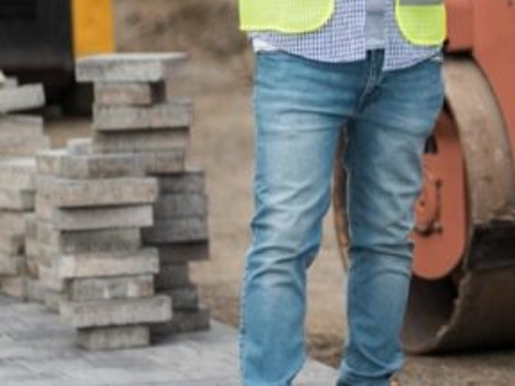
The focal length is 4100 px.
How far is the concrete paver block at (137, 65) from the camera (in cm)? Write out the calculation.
Edges: (75, 67), (181, 65)
True size ≈ 29.2 cm
Size in pixels = √((181 - 75)² + (67 - 65)²) = 106 px
Distance = focal length · true size / size in pixels = 4100 · 29.2 / 106 = 1129.4 cm
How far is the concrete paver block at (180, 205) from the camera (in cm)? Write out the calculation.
Edges: (154, 207), (207, 204)
True size ≈ 14.9 cm
Size in pixels = √((207 - 154)² + (207 - 204)²) = 53 px
Distance = focal length · true size / size in pixels = 4100 · 14.9 / 53 = 1152.6 cm
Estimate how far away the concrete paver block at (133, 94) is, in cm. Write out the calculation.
Edges: (92, 95), (166, 95)
True size ≈ 20.2 cm
Size in pixels = 166 - 92 = 74 px
Distance = focal length · true size / size in pixels = 4100 · 20.2 / 74 = 1119.2 cm
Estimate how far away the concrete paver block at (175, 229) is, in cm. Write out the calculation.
Edges: (142, 233), (208, 229)
True size ≈ 18.5 cm
Size in pixels = √((208 - 142)² + (233 - 229)²) = 66 px
Distance = focal length · true size / size in pixels = 4100 · 18.5 / 66 = 1149.2 cm
